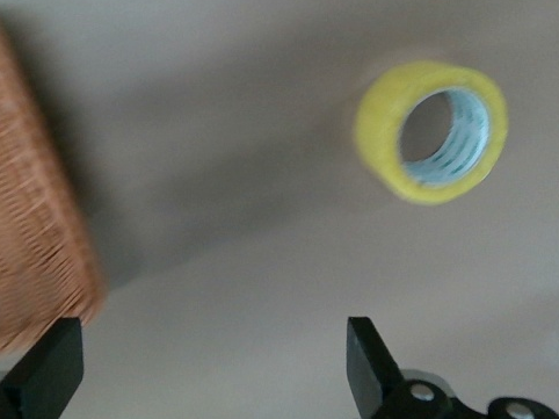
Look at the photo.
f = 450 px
what correction lines the end effector up with the tape seen at (x=434, y=180)? horizontal and vertical
In centimeters, please. -> 16.2 centimetres to the right, 2.6 centimetres up
If we only count the gripper's forward direction, how far is the tape seen at (x=434, y=180) from the fingertips in centimeters? -> 19.7 centimetres
